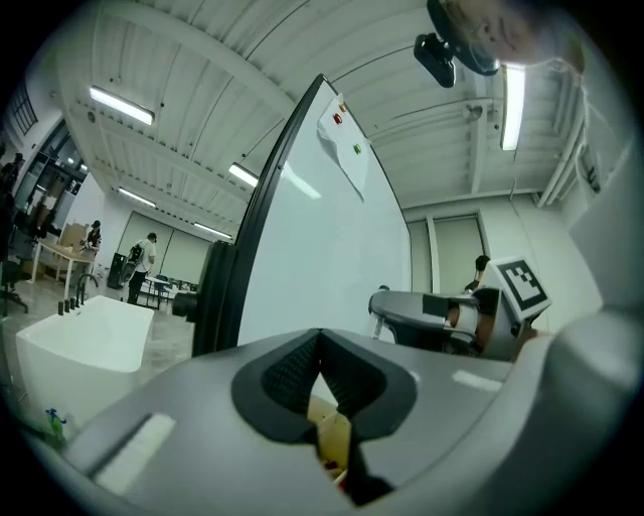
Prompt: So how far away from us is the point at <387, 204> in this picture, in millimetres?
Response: 559 millimetres

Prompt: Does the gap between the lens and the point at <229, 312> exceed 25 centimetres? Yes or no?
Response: no

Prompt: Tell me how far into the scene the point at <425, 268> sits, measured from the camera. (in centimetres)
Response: 186.4 centimetres

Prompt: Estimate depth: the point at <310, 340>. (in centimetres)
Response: 9.2 centimetres

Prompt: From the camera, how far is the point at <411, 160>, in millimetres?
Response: 1477 millimetres

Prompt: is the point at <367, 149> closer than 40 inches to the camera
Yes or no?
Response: yes

